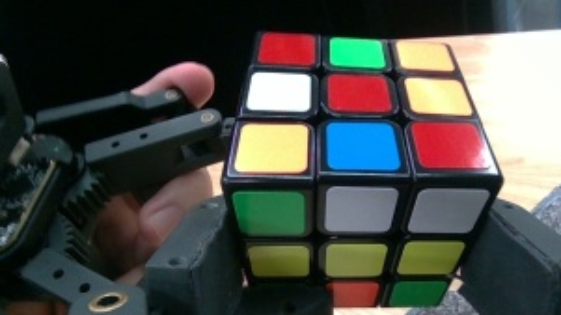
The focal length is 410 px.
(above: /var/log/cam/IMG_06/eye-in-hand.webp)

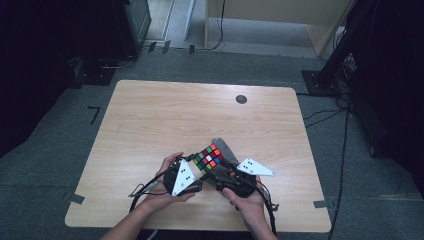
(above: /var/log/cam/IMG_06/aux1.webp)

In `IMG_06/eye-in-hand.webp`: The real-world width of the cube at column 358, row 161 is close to 5.3 centimetres.
